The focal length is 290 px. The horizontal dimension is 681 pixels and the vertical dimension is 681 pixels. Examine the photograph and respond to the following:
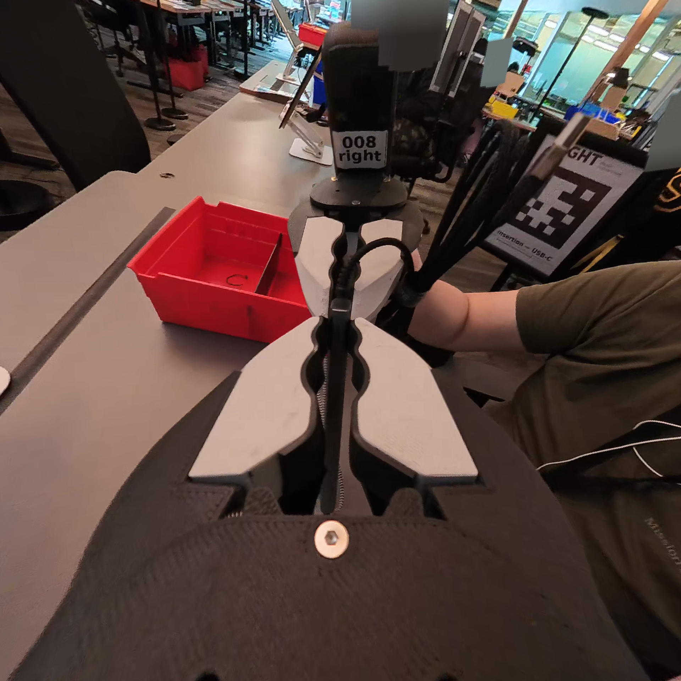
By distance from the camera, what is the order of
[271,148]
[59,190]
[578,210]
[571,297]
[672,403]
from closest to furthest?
[672,403] < [571,297] < [578,210] < [271,148] < [59,190]

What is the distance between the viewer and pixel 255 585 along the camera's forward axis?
45 millimetres

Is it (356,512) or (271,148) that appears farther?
(271,148)

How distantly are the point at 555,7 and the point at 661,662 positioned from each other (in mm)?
7803

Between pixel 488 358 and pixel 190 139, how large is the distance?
1.72m

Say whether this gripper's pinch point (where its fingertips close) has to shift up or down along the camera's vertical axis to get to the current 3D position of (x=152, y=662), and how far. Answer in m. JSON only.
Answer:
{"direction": "down", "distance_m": 0.052}

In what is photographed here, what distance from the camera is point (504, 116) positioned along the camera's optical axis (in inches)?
139.93

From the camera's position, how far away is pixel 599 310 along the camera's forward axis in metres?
0.35

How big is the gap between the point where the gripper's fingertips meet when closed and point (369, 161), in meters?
0.15

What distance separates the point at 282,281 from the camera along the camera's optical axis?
54.1cm

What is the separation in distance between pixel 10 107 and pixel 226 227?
3.39 metres

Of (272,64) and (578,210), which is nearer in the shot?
(578,210)

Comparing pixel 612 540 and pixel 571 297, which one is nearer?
pixel 612 540

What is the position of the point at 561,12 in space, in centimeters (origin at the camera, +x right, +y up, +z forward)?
(355.6, 528.6, 460.1)

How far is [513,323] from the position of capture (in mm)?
423

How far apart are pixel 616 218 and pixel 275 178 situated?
0.89m

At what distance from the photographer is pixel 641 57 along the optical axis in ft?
14.90

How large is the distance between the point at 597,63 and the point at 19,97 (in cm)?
722.4

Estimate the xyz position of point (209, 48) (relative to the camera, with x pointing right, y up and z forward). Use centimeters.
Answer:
(-203.1, 454.5, 444.0)

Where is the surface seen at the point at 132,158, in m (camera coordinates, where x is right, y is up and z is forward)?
(-0.663, 0.580, 0.910)

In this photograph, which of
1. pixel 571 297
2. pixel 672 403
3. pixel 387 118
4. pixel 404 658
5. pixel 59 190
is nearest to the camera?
pixel 404 658

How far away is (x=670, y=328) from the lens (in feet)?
1.00

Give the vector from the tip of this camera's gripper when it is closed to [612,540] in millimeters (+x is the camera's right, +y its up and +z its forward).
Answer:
(291, -223, 162)

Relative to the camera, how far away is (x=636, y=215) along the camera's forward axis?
1315 millimetres

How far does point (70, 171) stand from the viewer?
697mm

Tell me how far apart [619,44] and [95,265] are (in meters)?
7.61

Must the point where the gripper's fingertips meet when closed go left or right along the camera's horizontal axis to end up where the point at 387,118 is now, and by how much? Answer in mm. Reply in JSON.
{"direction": "right", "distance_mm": 31}
